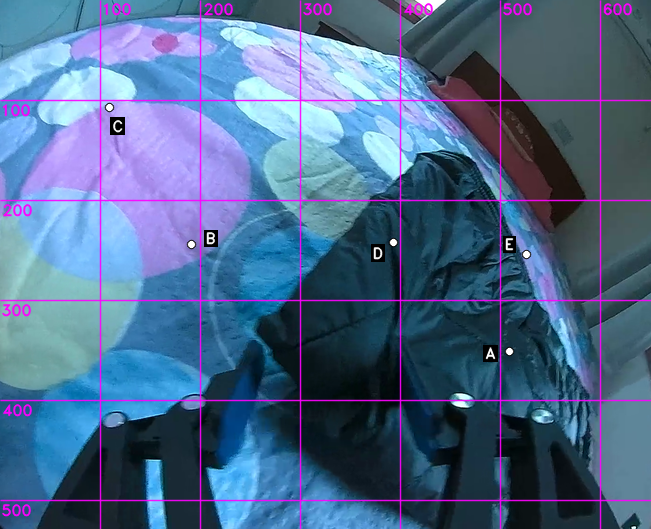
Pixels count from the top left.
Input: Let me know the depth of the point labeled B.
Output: ~14 centimeters
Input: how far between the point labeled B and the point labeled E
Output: ~72 centimeters
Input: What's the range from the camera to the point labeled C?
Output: ~14 centimeters
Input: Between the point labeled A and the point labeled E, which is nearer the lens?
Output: The point labeled A
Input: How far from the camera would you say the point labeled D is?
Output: ~15 centimeters
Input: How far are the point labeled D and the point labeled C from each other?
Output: ~22 centimeters
